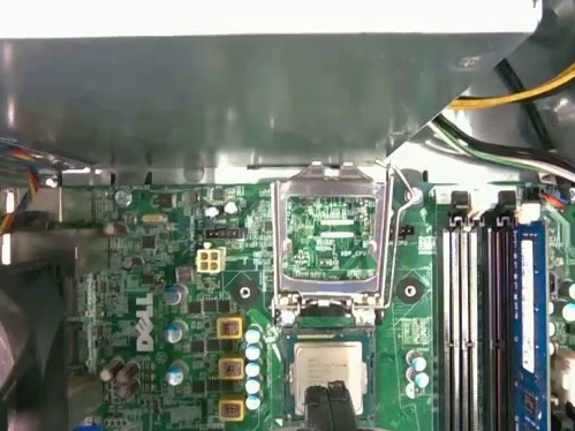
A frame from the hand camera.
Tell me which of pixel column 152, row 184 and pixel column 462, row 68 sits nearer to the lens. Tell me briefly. Pixel column 462, row 68 is nearer.
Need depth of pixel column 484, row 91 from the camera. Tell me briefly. Its depth is about 21.6cm.
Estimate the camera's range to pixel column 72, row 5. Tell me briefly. Its depth is about 6.9cm.
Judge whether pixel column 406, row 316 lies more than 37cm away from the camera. no
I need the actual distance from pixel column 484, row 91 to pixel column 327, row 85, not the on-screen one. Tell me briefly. roughly 15.3cm
